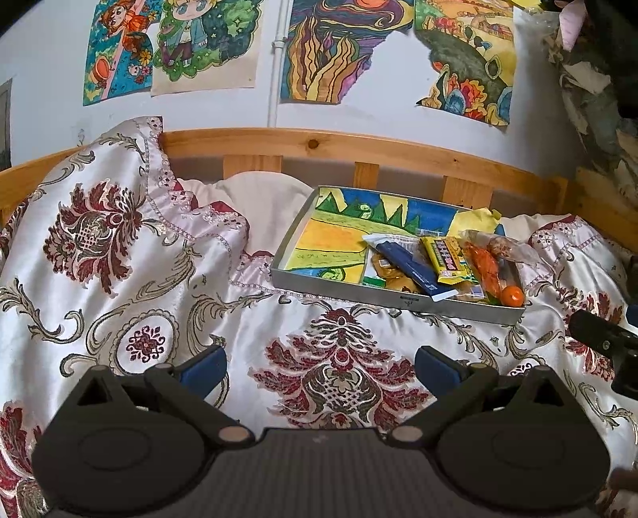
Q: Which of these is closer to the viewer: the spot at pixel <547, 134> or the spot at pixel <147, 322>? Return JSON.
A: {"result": "spot at pixel <147, 322>"}
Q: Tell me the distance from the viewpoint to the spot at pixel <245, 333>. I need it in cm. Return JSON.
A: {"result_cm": 31.9}
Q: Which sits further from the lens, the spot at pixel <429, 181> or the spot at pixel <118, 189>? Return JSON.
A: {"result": "spot at pixel <429, 181>"}
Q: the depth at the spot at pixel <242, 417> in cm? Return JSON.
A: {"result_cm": 22.6}
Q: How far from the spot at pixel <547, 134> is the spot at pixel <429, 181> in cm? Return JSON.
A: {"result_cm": 39.7}
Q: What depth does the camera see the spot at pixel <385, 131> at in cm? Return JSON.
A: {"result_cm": 57.0}
